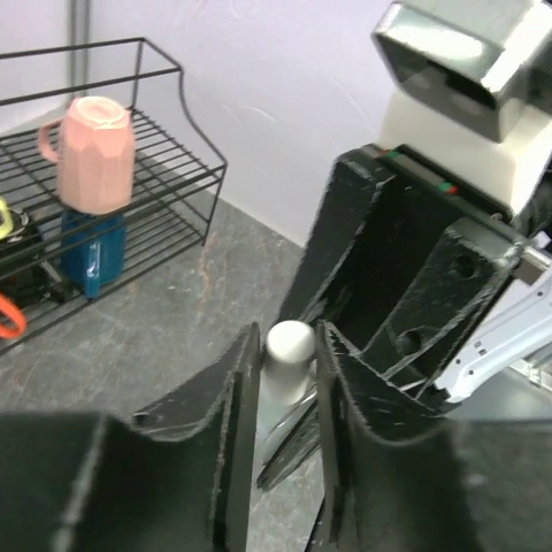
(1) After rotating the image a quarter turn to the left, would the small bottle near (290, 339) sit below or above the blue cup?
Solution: above
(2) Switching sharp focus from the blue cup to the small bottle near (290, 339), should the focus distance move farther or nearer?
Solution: nearer
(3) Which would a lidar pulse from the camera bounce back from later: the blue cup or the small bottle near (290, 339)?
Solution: the blue cup
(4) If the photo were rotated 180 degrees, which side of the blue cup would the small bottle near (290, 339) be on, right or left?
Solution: left
